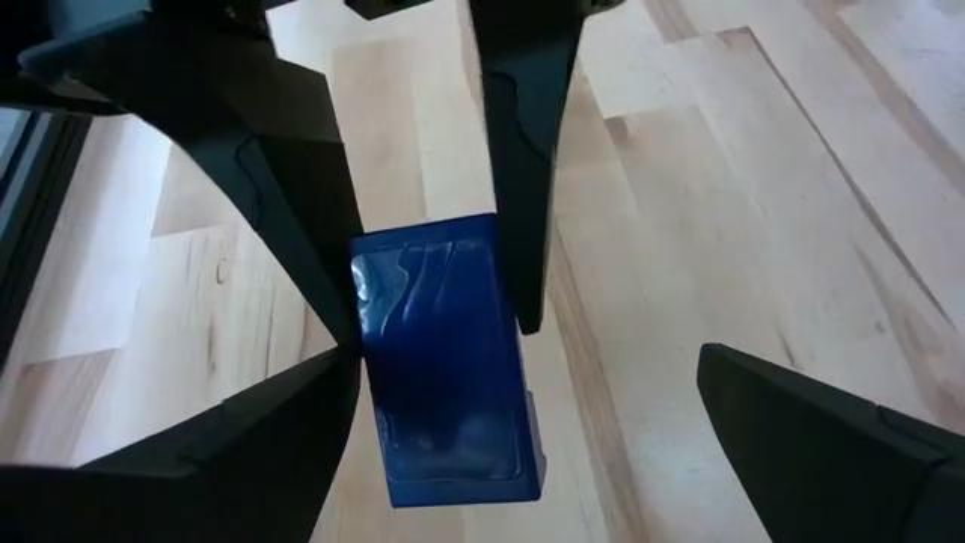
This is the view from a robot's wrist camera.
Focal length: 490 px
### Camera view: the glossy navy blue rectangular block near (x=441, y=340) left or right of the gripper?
left

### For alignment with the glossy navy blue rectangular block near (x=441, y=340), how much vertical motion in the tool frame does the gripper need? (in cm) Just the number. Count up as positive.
+0.8

